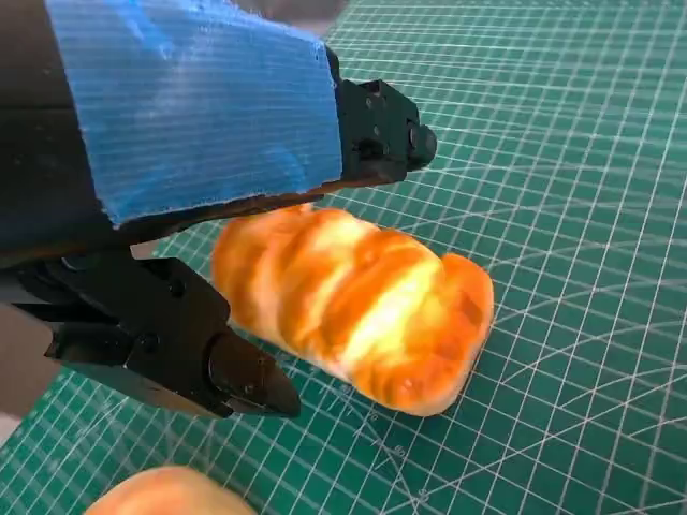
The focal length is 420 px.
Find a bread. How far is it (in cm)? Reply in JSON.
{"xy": [351, 295], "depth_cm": 14.7}
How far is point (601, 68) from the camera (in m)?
0.21
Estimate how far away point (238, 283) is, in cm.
16.6
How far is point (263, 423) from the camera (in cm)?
17.0
